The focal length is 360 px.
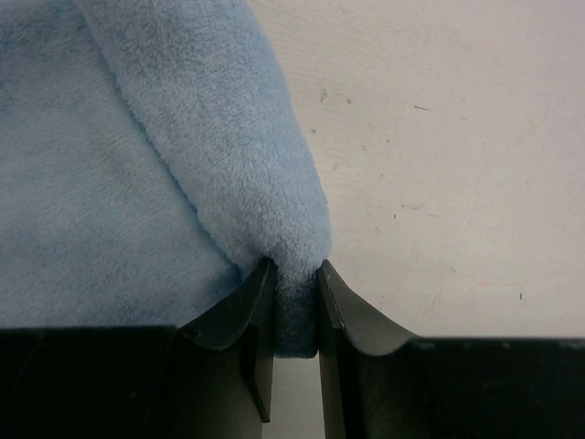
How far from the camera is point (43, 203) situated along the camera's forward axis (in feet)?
0.443

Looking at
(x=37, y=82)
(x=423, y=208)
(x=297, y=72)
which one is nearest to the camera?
(x=37, y=82)

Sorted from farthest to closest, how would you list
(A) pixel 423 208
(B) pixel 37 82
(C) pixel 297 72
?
(A) pixel 423 208
(C) pixel 297 72
(B) pixel 37 82

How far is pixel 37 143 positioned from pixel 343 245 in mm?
142

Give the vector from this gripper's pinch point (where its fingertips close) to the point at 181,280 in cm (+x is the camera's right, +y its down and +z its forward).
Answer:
(-4.8, 0.5, 0.0)

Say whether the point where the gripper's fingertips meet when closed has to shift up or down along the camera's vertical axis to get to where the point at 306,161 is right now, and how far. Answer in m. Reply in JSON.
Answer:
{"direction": "up", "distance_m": 0.045}

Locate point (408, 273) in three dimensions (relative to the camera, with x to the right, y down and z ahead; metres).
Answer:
(0.062, 0.028, 0.206)

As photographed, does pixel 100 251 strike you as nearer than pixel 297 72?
Yes

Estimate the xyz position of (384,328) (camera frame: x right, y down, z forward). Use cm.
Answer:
(1.7, 2.1, 7.3)

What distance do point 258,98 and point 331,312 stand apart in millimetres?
96

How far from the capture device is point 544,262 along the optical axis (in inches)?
9.70

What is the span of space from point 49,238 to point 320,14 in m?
0.166

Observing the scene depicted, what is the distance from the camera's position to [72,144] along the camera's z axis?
0.455 ft

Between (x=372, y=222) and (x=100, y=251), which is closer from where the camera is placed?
(x=100, y=251)

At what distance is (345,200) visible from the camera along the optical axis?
0.632ft

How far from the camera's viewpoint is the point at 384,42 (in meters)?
0.202

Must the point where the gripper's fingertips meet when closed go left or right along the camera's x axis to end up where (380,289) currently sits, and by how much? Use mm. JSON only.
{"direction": "right", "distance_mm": 46}

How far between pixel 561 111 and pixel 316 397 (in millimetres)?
291

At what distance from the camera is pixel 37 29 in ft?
0.443

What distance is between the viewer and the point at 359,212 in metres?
0.196

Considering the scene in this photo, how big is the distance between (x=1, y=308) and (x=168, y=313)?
0.194 feet

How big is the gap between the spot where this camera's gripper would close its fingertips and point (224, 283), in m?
0.033

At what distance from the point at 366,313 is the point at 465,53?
8.16 inches

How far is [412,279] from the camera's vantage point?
8.17 inches

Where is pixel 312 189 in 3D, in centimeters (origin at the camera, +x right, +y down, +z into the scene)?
(0.5, -1.4, 14.7)

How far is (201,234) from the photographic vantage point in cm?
15.2

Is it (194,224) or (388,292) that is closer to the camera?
(194,224)
